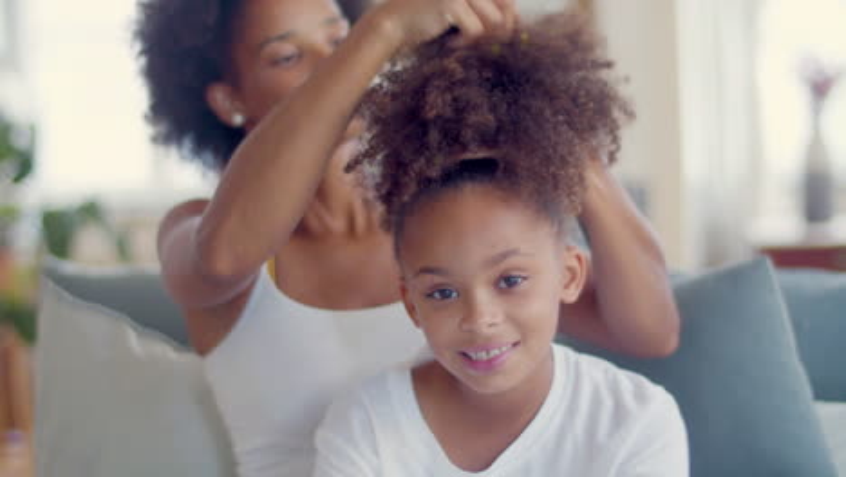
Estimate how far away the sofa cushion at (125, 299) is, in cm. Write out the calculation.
Opposite edges: (44, 261), (185, 326)
Actual size ≈ 28.5 cm
Apparent size = √((185 − 44)² + (326 − 261)²) = 155 px
Focal length ≈ 970 px
Depth = focal length × actual size ÷ apparent size = 970 × 28.5 ÷ 155 = 178.4 cm
